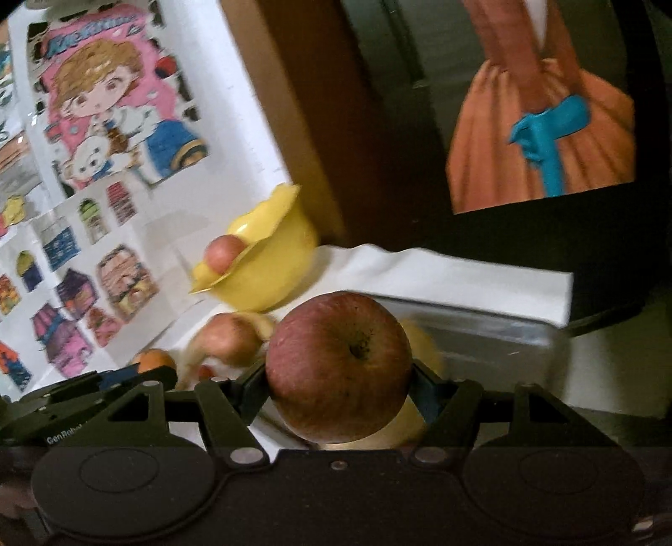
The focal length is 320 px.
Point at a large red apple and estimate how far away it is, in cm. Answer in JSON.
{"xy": [339, 357], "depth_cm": 10.8}
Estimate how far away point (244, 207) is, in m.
0.546
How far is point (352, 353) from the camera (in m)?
0.115
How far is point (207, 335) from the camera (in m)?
0.339
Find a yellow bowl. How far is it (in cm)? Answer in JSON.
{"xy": [281, 240], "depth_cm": 37.0}
